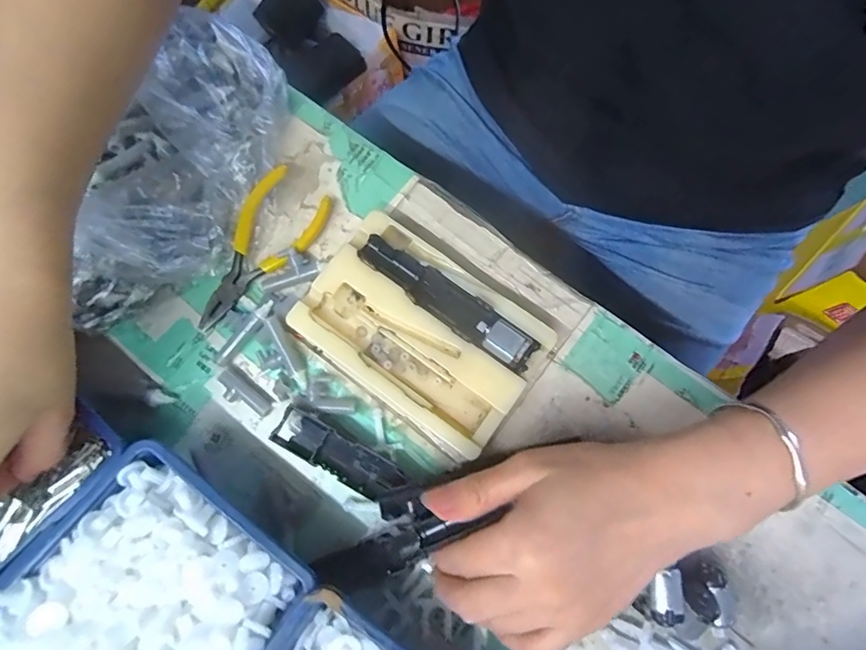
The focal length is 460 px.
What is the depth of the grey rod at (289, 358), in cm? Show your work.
Edges: (268, 316), (307, 389)
True size parallel to the image plane ~ 5.1 cm
Size in pixels = sqrt((307 - 268)**2 + (389 - 316)**2) = 83 px
Depth = focal length * true size / size in pixels = 460 * 5.1 / 83 = 28.3 cm
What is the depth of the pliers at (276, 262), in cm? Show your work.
Edges: (330, 196), (201, 329)
True size parallel to the image plane ~ 11.9 cm
Size in pixels = sqrt((330 - 201)**2 + (329 - 196)**2) = 185 px
Depth = focal length * true size / size in pixels = 460 * 11.9 / 185 = 29.6 cm
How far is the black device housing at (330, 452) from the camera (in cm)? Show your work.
Edges: (284, 413), (403, 485)
True size parallel to the image plane ~ 8.1 cm
Size in pixels = sqrt((403 - 284)**2 + (485 - 413)**2) = 139 px
Depth = focal length * true size / size in pixels = 460 * 8.1 / 139 = 26.8 cm
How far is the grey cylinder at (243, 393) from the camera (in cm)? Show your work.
Edges: (220, 373), (268, 414)
True size parallel to the image plane ~ 3.8 cm
Size in pixels = sqrt((268 - 220)**2 + (414 - 373)**2) = 63 px
Depth = focal length * true size / size in pixels = 460 * 3.8 / 63 = 27.7 cm
